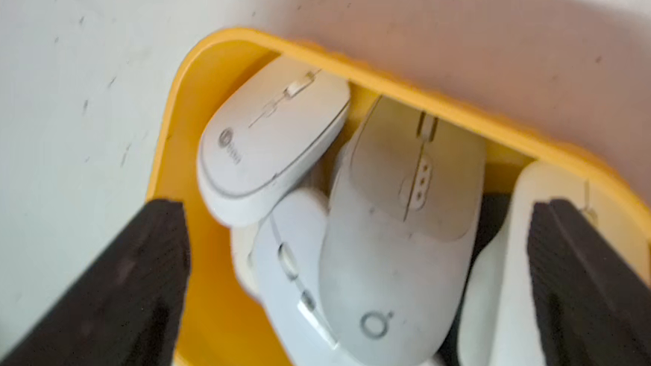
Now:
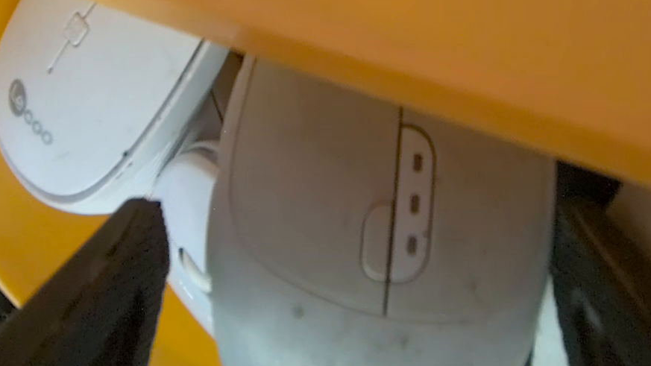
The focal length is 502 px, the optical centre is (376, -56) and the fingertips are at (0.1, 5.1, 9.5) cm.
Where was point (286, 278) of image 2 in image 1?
[368, 197]
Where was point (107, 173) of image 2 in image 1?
[261, 185]
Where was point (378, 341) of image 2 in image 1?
[399, 232]
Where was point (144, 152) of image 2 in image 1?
[282, 179]
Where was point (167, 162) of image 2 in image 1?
[286, 194]
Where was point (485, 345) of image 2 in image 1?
[442, 254]
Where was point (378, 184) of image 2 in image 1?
[410, 169]
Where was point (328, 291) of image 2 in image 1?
[384, 204]
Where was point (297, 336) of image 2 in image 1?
[368, 224]
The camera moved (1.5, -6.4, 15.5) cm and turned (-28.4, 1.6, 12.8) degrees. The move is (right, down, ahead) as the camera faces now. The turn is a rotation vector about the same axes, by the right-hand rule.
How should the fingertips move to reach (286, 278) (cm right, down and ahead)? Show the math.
Match in image 1: (368, 197)
Lens distortion: small
Without the rotation = (368, 197) rotated by (28.4, -1.6, -12.8) degrees = (379, -71)
Shift in y = -71 - 278 = -349 px
Pixels from centre = -71 - (-56) = -15 px
Depth = (focal length * move down - pixels from centre * move ahead) / shift = (502 * (-6.4) - (-15) * 15.5) / (-349) = (-3212.8 - (-232.5)) / (-349) = -2980.3 / (-349) = 8.5 cm
Right of the camera: about -1.5 cm
Down from the camera: about 5.3 cm
From the fingertips = (right, down, depth) - fingertips = (-1.5, 5.3, 8.5) - (0.1, 5.1, 9.5) = (-1.6, 0.2, -1.0) cm
Between the fingers? yes
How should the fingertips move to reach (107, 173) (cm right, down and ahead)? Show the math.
Match in image 1: (261, 185)
Lens distortion: small
Without the rotation = (261, 185) rotated by (28.4, -1.6, -12.8) degrees = (284, -59)
Shift in y = -59 - 173 = -232 px
Pixels from centre = -59 - (-56) = -3 px
Depth = (focal length * move down - pixels from centre * move ahead) / shift = (502 * (-6.4) - (-3) * 15.5) / (-232) = (-3212.8 - (-46.5)) / (-232) = -3166.3 / (-232) = 13.6 cm
Right of the camera: about -7.3 cm
Down from the camera: about 5.8 cm
From the fingertips = (right, down, depth) - fingertips = (-7.3, 5.8, 13.6) - (0.1, 5.1, 9.5) = (-7.4, 0.7, 4.1) cm
Between the fingers? no
